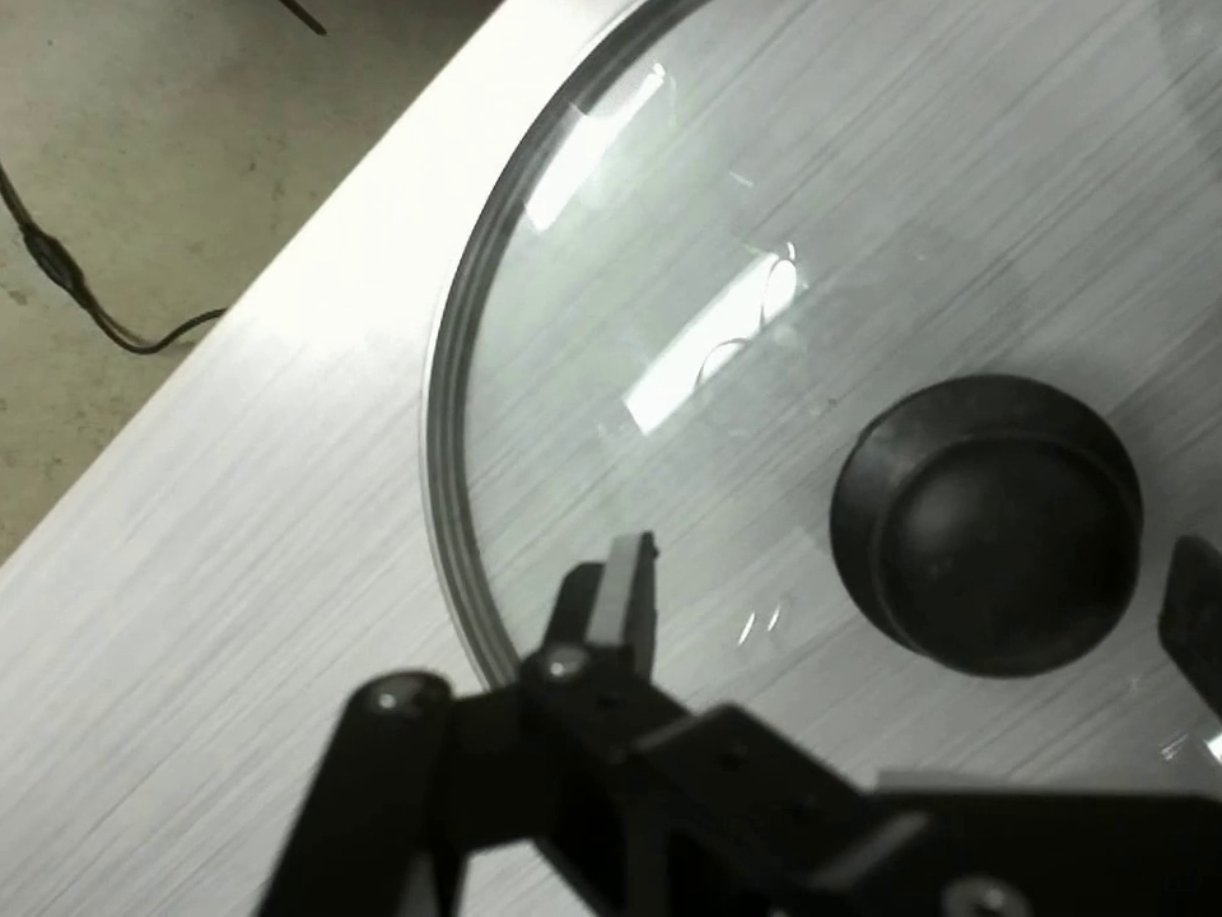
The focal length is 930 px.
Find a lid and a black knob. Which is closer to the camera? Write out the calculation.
Lid: at (1116, 208), depth ≈ 19.9 cm
Black knob: at (987, 501), depth ≈ 16.4 cm
Depths: 16.4 < 19.9
Answer: black knob
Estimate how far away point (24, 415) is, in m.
1.253
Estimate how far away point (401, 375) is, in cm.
22.4
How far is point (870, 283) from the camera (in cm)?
20.8
